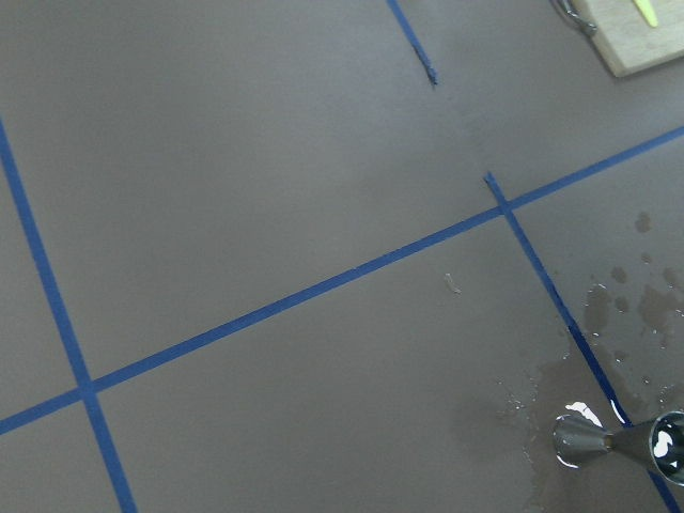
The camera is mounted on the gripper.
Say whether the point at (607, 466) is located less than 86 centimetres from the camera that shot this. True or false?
true
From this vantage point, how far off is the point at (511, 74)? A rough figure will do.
54 centimetres
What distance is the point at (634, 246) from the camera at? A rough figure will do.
51 centimetres
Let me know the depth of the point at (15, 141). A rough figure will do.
42 centimetres
